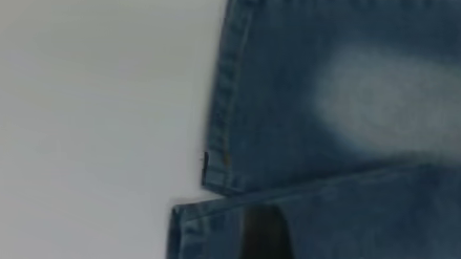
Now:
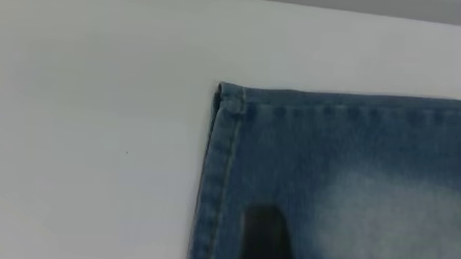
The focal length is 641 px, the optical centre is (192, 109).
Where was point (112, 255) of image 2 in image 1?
[143, 116]
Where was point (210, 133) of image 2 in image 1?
[225, 17]
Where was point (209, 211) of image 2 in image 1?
[225, 81]
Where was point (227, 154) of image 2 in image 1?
[240, 35]
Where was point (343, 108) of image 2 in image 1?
out of view
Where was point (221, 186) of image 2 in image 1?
[235, 61]
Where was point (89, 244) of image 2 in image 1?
[124, 107]
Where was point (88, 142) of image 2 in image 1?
[120, 24]
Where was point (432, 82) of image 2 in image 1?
out of view
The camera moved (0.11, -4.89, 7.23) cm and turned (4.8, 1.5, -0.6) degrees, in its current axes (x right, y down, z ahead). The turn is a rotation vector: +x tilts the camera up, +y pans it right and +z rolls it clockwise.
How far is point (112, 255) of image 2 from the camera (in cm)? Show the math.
Same point in image 1: (143, 116)
Lens distortion: small
Without the rotation = (143, 116) rotated by (-4.8, -1.5, 0.6) degrees = (125, 169)
Disparity in y = 169 - 255 = -86 px
Pixels from centre = 169 - 109 = 60 px
Depth = (focal length · move down - pixels from centre · move ahead) / disparity = (641 · (-4.89) - 60 · 7.23) / (-86) = (-3134.49 - 433.8) / (-86) = -3568.29 / (-86) = 41.5 cm
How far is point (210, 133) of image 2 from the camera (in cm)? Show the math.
Same point in image 1: (225, 17)
Lens distortion: small
Without the rotation = (225, 17) rotated by (-4.8, -1.5, 0.6) degrees = (209, 72)
Disparity in y = 72 - 133 = -61 px
Pixels from centre = 72 - 109 = -37 px
Depth = (focal length · move down - pixels from centre · move ahead) / disparity = (641 · (-4.89) - (-37) · 7.23) / (-61) = (-3134.49 - (-267.51)) / (-61) = -2866.98 / (-61) = 47.0 cm
